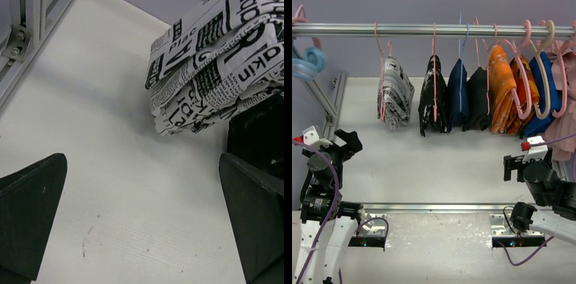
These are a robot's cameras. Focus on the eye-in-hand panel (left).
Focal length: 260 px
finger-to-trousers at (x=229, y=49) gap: 205 millimeters
